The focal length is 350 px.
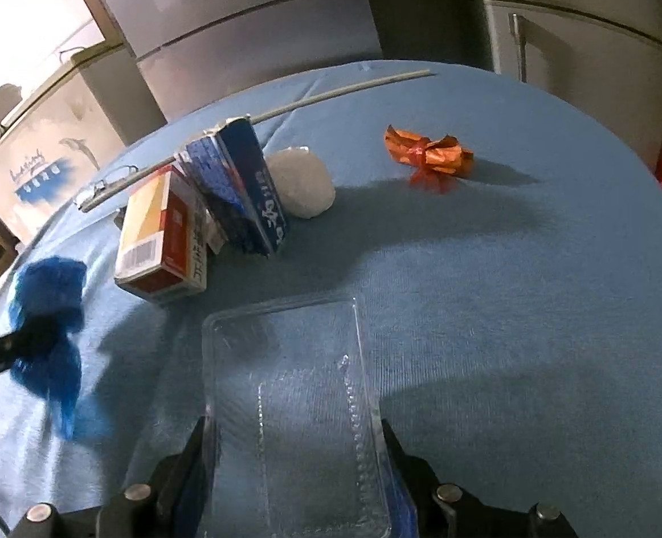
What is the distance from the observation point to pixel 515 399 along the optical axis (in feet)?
0.44

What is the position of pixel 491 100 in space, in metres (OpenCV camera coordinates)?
(0.202, -0.217, 0.368)

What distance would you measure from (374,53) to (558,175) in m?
0.56

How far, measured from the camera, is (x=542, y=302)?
16.5 centimetres

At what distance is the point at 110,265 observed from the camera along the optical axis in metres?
0.30

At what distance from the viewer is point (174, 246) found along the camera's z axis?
0.20m

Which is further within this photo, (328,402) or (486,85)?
(486,85)

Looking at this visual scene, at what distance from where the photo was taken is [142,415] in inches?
6.65

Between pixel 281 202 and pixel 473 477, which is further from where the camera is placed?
pixel 281 202

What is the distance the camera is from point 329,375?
0.14 m

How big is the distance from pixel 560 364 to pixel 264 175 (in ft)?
0.64

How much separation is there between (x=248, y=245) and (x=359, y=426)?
152 mm

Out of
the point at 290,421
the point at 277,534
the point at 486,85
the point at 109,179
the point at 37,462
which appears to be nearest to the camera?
the point at 277,534

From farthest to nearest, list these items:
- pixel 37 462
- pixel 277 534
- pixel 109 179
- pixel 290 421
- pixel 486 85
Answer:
pixel 109 179 → pixel 486 85 → pixel 37 462 → pixel 290 421 → pixel 277 534

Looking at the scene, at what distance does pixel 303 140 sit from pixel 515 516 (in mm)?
370

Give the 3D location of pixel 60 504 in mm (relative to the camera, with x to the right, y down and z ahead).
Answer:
(-167, 139, 130)

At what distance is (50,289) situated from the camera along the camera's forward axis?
7.04 inches

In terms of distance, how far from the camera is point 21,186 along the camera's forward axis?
1068 millimetres

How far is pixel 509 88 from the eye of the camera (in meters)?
0.40

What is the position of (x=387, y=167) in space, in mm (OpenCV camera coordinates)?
(49, -86, 286)

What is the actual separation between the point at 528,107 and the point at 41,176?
1562mm

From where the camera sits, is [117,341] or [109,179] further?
[109,179]

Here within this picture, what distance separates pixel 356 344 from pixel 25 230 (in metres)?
1.94
